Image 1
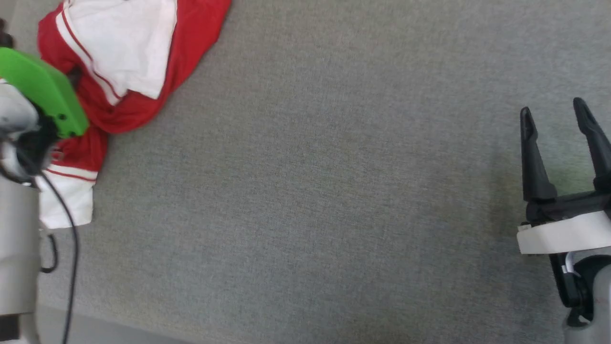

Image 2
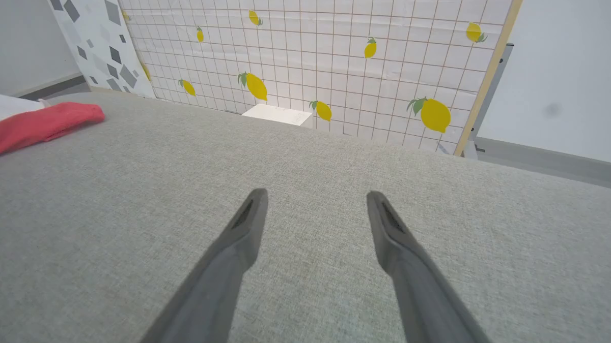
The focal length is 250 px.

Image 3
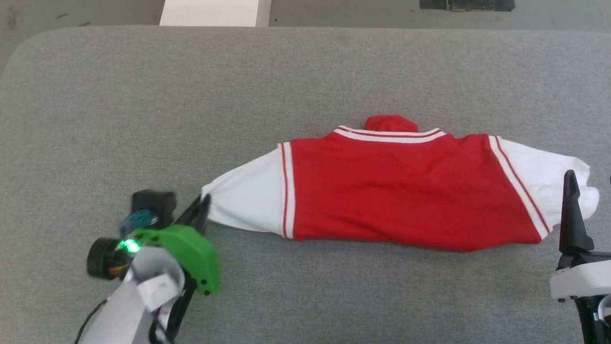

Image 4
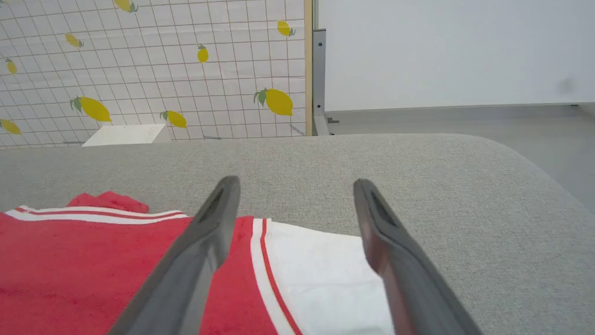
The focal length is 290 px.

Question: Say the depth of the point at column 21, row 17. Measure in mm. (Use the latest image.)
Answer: 704

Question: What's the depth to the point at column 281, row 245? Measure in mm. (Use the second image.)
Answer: 162

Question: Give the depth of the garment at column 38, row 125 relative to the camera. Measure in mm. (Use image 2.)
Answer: 272

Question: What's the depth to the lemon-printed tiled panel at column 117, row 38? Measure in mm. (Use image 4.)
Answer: 750

